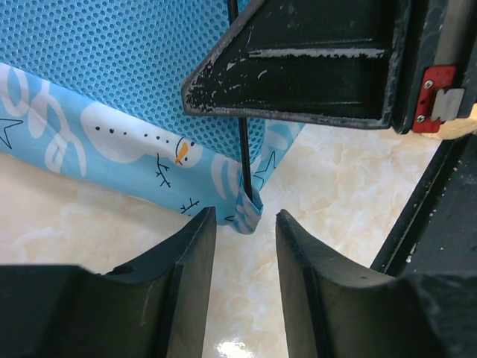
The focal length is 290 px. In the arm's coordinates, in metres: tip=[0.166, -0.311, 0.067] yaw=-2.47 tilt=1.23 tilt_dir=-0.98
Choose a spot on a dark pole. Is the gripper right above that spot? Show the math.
Dark pole: at (246, 156)
Going straight down, the gripper lands at: (239, 222)
Error right in the picture ≈ -0.003 m
Error up in the picture ≈ 0.025 m
Picture right, in the arm's axes = (cos(yaw), sin(yaw)) = (cos(-2.47), sin(-2.47)) = (-0.783, -0.622)
Picture up, in the arm's axes = (-sin(yaw), cos(yaw)) = (0.622, -0.783)
Move = error right × picture right + error up × picture up = -0.003 × (-0.783, -0.622) + 0.025 × (0.622, -0.783) = (0.018, -0.018) m
Target = tip + move = (0.166, -0.311) + (0.018, -0.018) = (0.184, -0.329) m
Length of the move = √(0.018² + (-0.018)²) = 0.025 m
Lined up (within 0.02 m)? 0.025 ≥ 0.02, so no
